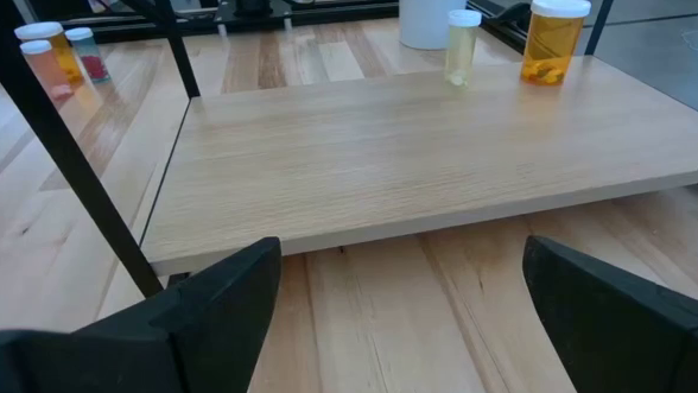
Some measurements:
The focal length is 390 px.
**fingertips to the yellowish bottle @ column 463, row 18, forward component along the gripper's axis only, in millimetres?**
Around 260 millimetres forward.

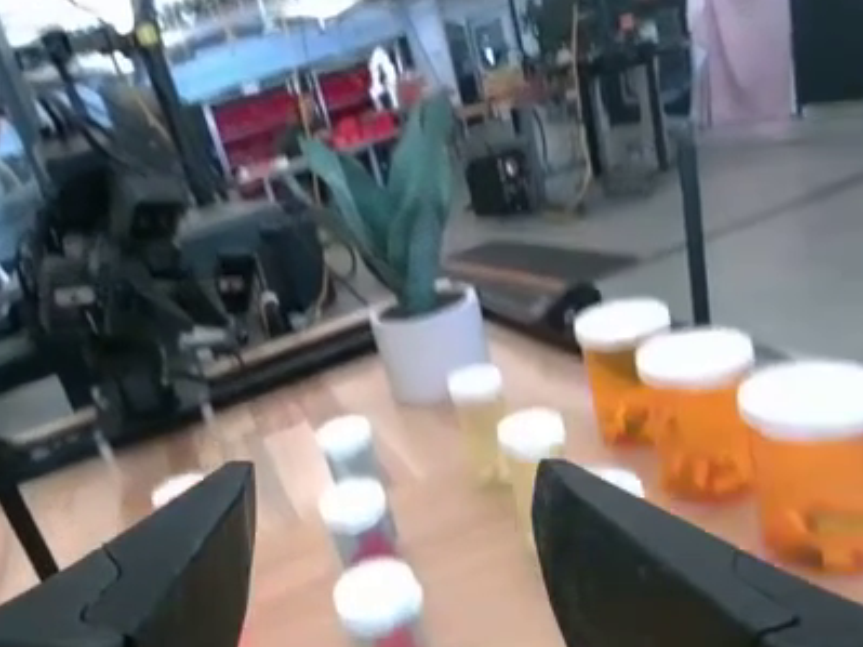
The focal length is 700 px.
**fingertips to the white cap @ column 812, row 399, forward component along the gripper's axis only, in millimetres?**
Around 133 millimetres forward.

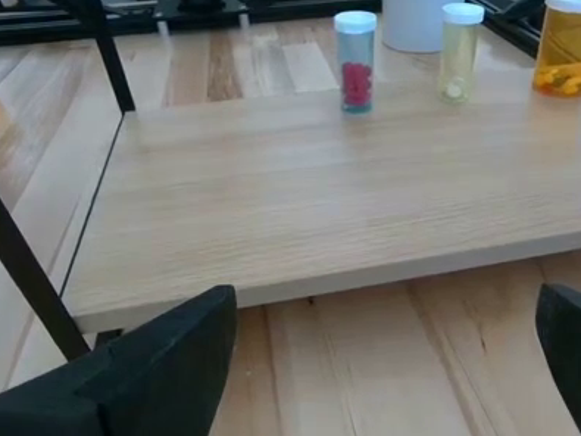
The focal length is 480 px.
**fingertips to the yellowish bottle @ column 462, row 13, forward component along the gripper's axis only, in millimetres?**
Around 259 millimetres forward.

